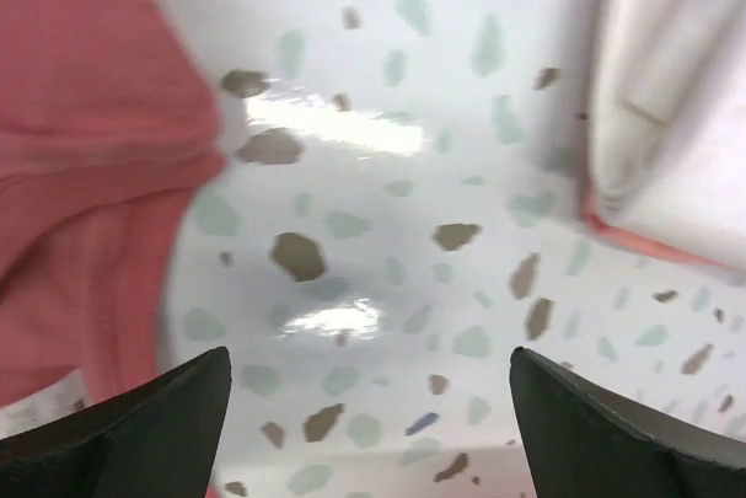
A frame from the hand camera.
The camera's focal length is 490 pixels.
**Question:** Is the cloth @ <95, 119> left or right of the robot hand?
**Answer:** Left.

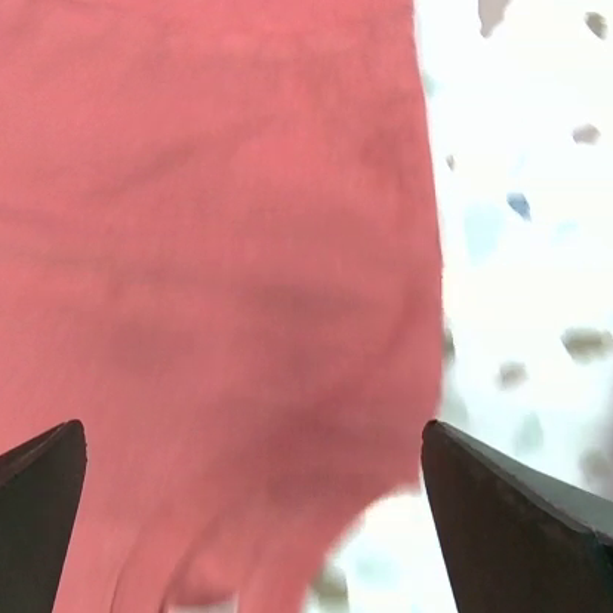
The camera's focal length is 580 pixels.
**Question:** Is the cloth @ <138, 218> left or right of the robot hand?
**Answer:** Left.

